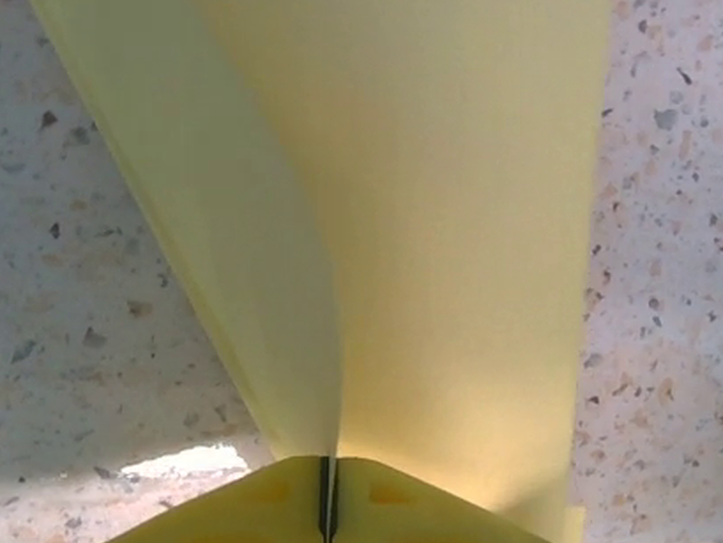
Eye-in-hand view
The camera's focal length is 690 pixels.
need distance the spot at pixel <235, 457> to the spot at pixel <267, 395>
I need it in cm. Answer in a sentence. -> The distance separating the spot at pixel <235, 457> and the spot at pixel <267, 395> is roughly 1.2 cm.
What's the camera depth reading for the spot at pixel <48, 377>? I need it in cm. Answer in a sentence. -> The camera is separated from the spot at pixel <48, 377> by 9.2 cm.
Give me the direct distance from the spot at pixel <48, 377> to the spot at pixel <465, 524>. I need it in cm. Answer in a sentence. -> distance from the spot at pixel <48, 377> to the spot at pixel <465, 524> is roughly 5.8 cm
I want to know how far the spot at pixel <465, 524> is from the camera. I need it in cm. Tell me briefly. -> The spot at pixel <465, 524> sits 7.3 cm from the camera.
